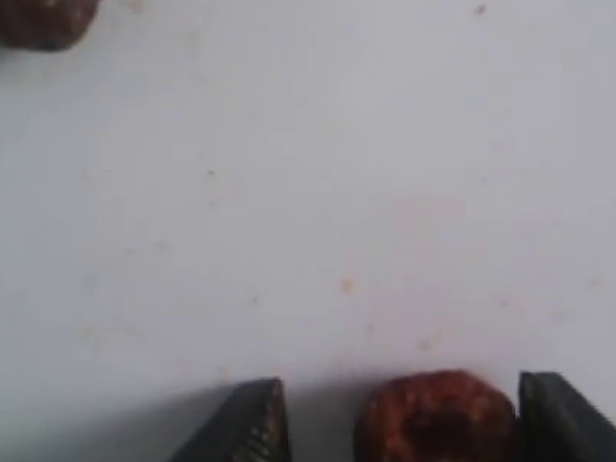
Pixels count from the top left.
<question>If one arm comes in from the left edge of the photo and another from the right, which arm is farther from the wrinkled reddish-brown date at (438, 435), right or left?</question>
<answer>Left.</answer>
<question>Would pulling the wrinkled reddish-brown date to the left bring it closer to the centre of the photo?</question>
<answer>Yes.</answer>
